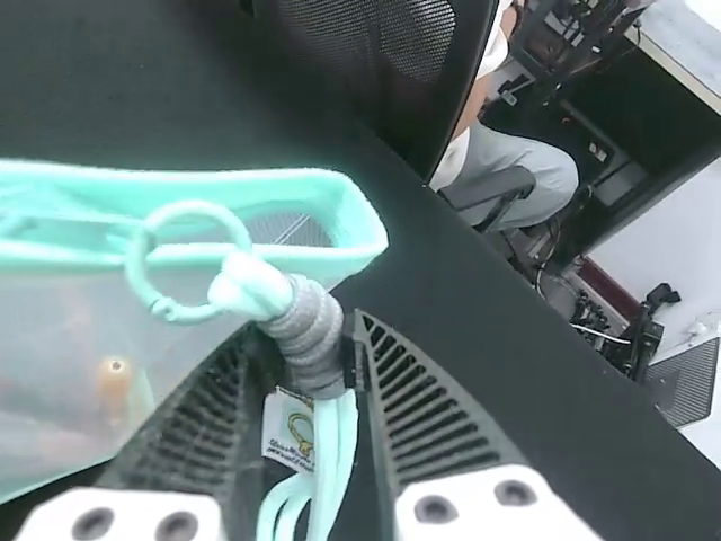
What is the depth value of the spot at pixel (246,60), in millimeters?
488 mm
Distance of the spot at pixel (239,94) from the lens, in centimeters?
45.9 cm
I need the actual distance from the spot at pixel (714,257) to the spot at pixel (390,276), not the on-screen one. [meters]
1.228 m
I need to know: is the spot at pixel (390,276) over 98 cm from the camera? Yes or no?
No
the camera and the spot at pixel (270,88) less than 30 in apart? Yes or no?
Yes
